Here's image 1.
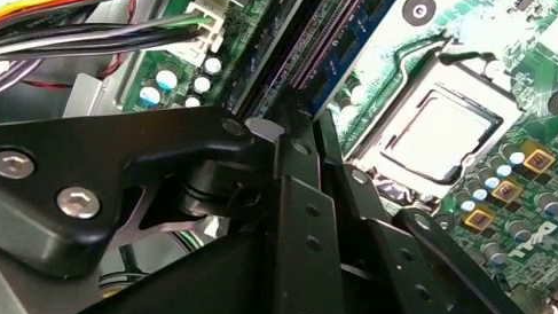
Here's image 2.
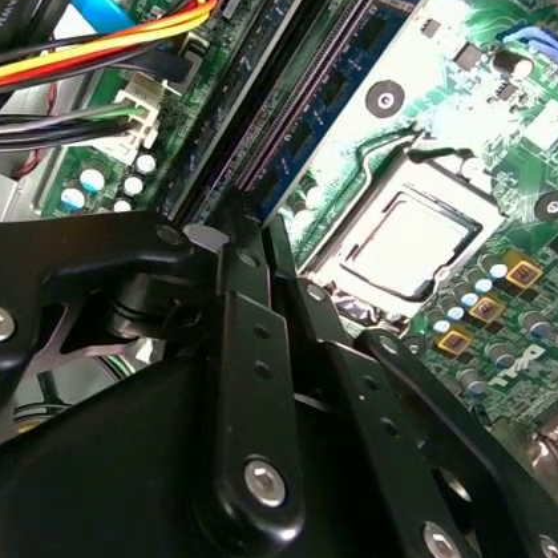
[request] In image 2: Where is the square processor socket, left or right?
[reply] Right
